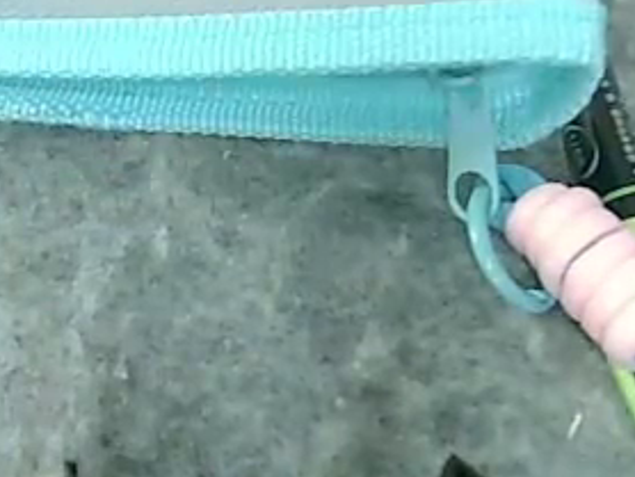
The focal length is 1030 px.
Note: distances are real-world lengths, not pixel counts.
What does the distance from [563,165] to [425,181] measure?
0.081 feet

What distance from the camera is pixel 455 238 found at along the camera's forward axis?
0.567 ft

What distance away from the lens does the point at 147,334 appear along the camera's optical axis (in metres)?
0.161

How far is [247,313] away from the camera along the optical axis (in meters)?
0.164

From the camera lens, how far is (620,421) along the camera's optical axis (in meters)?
0.163

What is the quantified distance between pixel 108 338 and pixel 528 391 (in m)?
0.066

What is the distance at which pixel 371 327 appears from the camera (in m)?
0.165

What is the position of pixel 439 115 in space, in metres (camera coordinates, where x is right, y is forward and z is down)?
(0.019, 0.173, -0.020)

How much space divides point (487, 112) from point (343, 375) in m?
0.047

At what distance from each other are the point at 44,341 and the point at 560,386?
8.1 centimetres

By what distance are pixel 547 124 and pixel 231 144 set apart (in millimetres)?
51

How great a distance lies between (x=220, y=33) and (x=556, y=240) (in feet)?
0.198

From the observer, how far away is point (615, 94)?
0.605ft

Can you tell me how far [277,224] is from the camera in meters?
0.171

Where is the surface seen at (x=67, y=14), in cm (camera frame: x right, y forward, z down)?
(-4.3, 17.9, -3.8)

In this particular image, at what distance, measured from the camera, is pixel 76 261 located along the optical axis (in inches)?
6.51

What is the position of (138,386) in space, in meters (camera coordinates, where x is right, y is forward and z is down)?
(-0.028, 0.158, 0.023)

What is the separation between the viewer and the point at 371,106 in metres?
0.172
